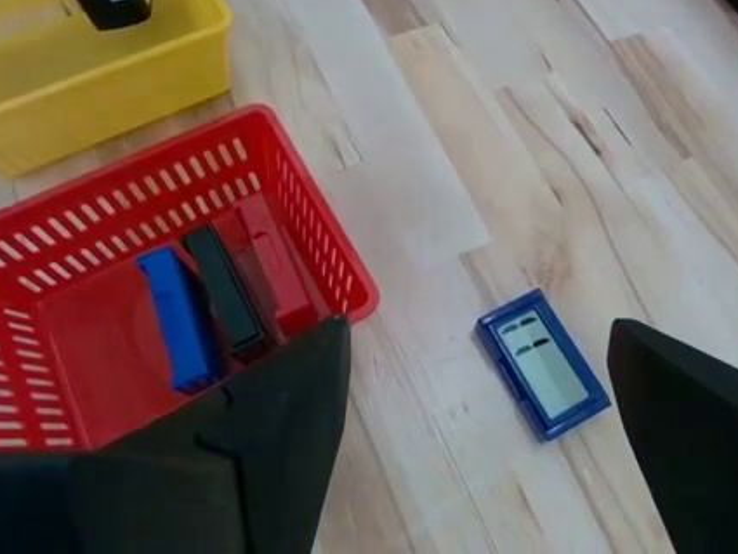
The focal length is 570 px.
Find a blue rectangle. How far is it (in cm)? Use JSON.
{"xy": [558, 408], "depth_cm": 25.4}
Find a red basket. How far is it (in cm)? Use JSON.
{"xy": [33, 299], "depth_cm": 26.3}
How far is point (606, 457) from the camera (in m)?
0.256
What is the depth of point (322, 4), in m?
0.358
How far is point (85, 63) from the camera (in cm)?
32.6
